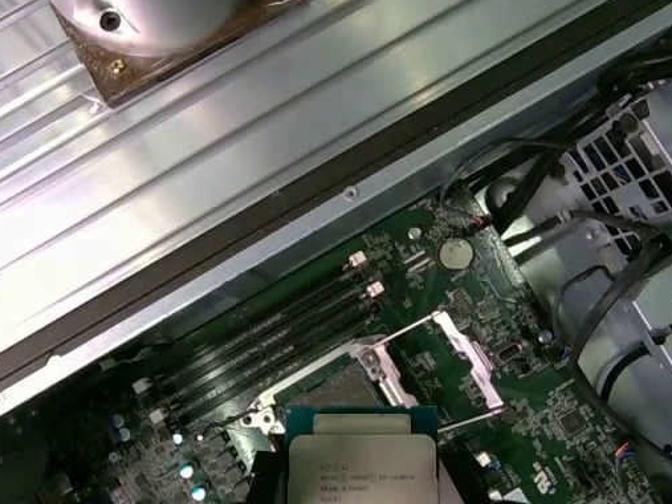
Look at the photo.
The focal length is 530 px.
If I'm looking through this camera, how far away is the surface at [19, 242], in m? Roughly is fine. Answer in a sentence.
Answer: I'd say 0.35 metres.
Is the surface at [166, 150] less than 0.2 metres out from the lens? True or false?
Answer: false
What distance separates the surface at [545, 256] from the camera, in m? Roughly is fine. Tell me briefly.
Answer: Approximately 0.34 metres.
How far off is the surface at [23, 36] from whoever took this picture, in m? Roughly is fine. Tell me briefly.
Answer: Maybe 0.37 metres.
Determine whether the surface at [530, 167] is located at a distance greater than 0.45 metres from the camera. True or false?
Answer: false
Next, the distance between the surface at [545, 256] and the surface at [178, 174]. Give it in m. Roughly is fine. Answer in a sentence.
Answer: It comes to 0.25 metres.
